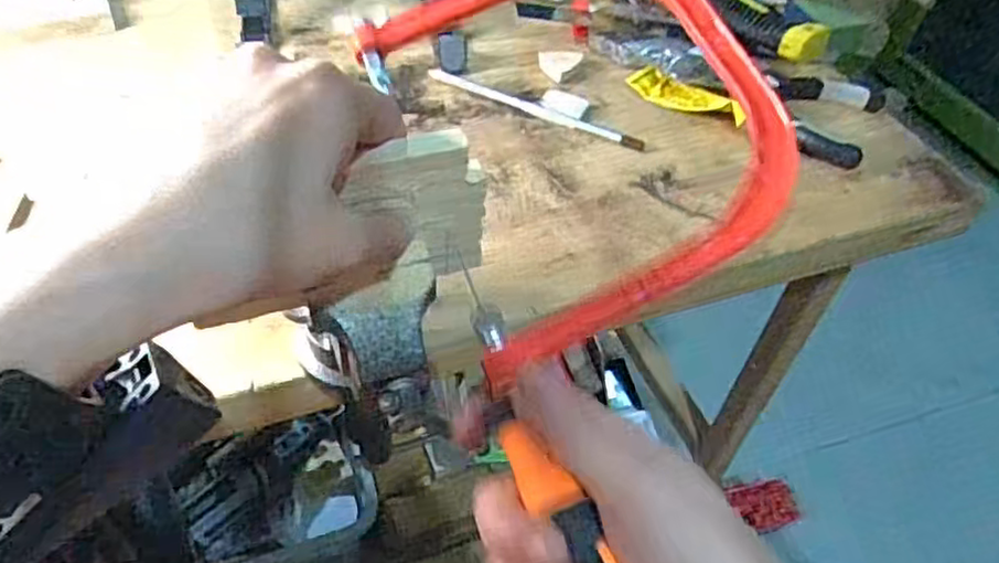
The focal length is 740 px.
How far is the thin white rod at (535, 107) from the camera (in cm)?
52.8
